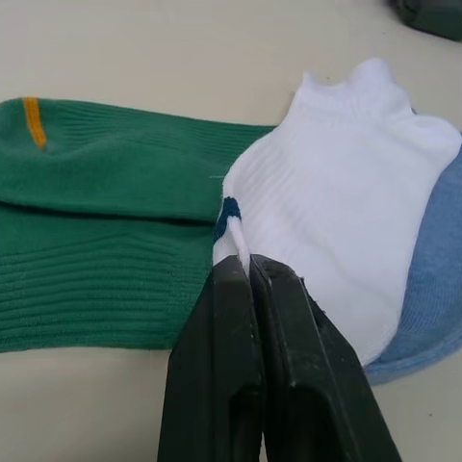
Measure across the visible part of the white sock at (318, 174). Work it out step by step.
Physical span ≈ 7.9 cm
Endpoints: (263, 137), (415, 241)
Apparent span = sqrt((415 - 263)^2 + (241 - 137)^2) = 184 px
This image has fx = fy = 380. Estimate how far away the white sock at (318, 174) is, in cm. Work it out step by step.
Distance from the camera = focal length * physical span / apparent span = 380 * 7.9 / 184 = 16.3 cm
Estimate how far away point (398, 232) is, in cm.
14.8
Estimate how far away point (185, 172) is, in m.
0.173
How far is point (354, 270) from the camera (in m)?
0.133
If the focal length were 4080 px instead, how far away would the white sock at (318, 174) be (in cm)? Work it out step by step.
Distance from the camera = focal length * physical span / apparent span = 4080 * 7.9 / 184 = 175.2 cm
